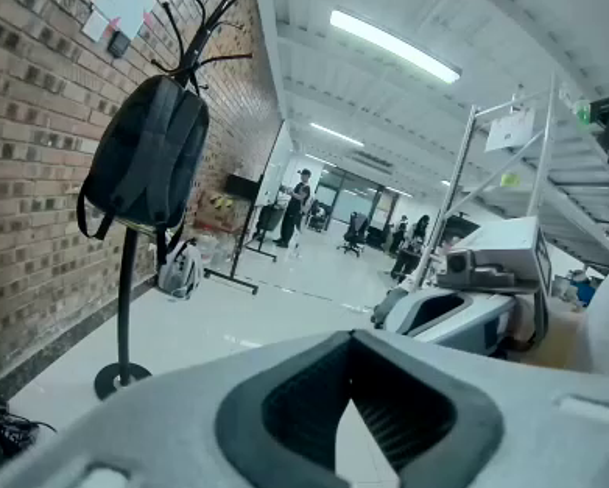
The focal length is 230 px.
Query: Give me the depth of the spot at pixel 418,30.
a. 2.9 ft b. 4.8 ft
Result: b
Query: Measured from the camera, is the spot at pixel 404,201 farther than the spot at pixel 172,81?
a. No b. Yes
Result: b
Query: From this vantage point, how far off is the spot at pixel 287,47?
a. 8.5 ft b. 14.2 ft
Result: a
Query: Let me check the distance from the spot at pixel 192,239 to the spot at pixel 158,320.
a. 3.8 ft b. 1.5 ft c. 6.1 ft d. 2.4 ft
Result: d
